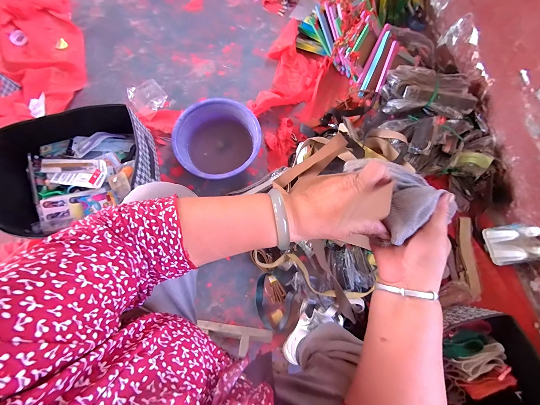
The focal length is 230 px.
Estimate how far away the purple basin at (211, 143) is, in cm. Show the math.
Endpoints: (171, 138), (262, 138)
True span ≈ 32.2 cm
Apparent span = 262 - 171 = 91 px
Depth = focal length × true span / apparent span = 230 × 32.2 / 91 = 81.4 cm
